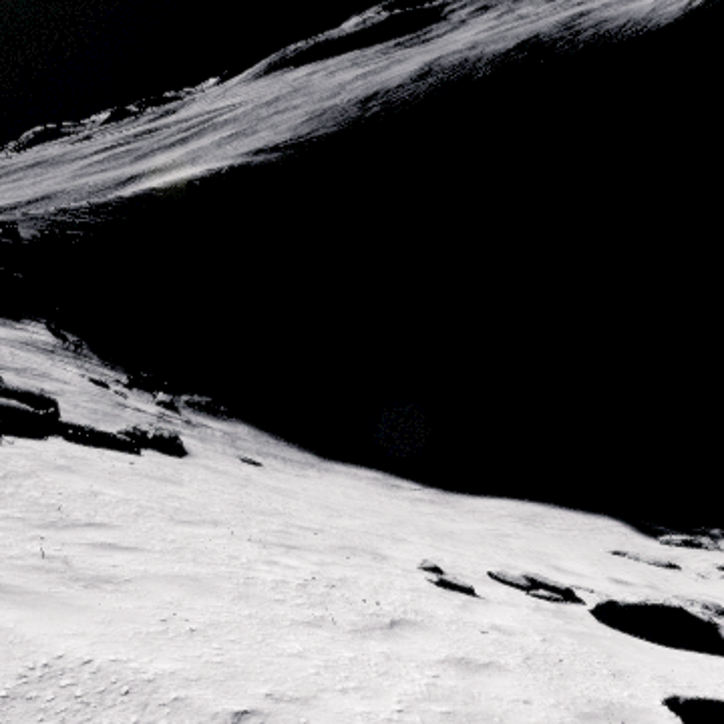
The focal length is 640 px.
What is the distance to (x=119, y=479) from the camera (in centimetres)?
1170

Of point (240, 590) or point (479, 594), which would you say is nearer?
point (240, 590)

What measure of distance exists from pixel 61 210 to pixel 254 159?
2485 cm

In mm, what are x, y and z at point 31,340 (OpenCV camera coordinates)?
(-12156, -765, 22127)

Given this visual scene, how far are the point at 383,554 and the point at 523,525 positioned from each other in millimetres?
9988

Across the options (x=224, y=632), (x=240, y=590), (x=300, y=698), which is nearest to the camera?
(x=300, y=698)

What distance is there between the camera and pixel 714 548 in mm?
21108

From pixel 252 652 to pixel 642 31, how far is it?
79237mm

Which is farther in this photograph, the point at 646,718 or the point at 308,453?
the point at 308,453

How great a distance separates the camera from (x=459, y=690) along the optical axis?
225 inches

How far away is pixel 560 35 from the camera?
76.7 m

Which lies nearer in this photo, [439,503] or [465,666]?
[465,666]

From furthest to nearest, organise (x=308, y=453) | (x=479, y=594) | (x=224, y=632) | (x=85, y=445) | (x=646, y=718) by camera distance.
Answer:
(x=308, y=453) > (x=85, y=445) > (x=479, y=594) > (x=646, y=718) > (x=224, y=632)

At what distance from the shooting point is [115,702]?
418 cm

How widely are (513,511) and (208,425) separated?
1020 centimetres

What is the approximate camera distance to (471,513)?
21.1 meters

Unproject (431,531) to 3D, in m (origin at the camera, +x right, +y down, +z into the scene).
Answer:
(1.54, 4.05, 16.80)

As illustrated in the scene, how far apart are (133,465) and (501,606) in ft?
25.3

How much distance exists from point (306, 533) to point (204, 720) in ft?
25.9

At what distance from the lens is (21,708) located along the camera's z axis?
4040mm

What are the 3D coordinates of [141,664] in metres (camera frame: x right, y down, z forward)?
(-1.58, 2.10, 4.61)

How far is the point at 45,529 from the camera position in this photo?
7816mm

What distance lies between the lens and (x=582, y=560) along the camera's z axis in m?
17.6
